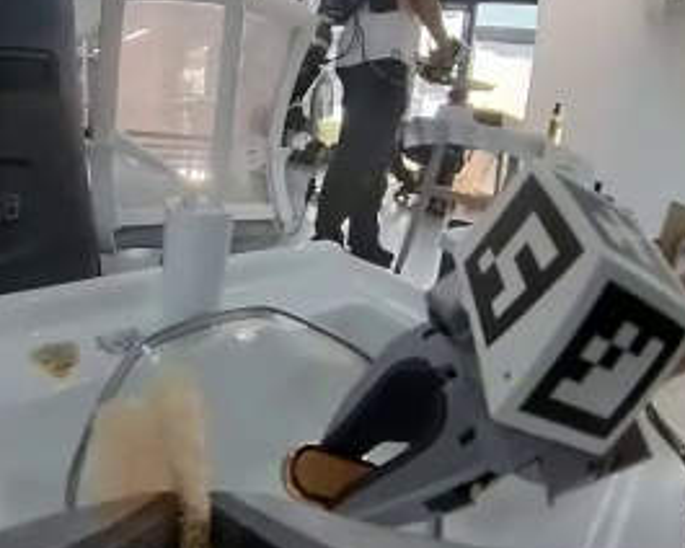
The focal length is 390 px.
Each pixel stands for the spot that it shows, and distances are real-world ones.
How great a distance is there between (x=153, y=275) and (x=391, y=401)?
0.248 meters

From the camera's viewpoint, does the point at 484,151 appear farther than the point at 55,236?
Yes

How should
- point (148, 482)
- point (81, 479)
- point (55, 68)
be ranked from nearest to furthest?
point (148, 482) < point (81, 479) < point (55, 68)

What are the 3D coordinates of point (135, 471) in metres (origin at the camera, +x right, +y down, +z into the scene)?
(-0.053, 0.055, 0.087)

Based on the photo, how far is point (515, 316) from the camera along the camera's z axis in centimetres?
13.8

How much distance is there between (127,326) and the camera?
11.65 inches

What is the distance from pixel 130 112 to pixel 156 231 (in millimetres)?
261

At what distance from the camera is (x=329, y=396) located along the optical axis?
1.296ft

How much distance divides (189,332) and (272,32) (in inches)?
28.44

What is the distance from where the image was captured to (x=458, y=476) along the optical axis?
0.546 feet

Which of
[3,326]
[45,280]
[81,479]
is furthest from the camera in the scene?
[45,280]

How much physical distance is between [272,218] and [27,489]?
840mm

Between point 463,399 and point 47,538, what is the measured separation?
0.179m

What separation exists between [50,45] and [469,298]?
507mm

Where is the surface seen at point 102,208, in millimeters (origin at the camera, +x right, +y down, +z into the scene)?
(-479, -146, 682)

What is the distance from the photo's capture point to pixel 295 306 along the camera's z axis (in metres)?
0.408

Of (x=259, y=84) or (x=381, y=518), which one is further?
(x=259, y=84)

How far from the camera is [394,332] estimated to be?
422mm

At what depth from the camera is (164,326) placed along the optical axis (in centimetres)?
30.2

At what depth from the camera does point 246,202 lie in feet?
3.016

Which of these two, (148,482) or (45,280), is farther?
(45,280)

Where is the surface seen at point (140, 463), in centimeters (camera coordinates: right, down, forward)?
(-5.2, 5.3, 8.8)

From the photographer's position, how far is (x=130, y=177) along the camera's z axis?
72.1 centimetres
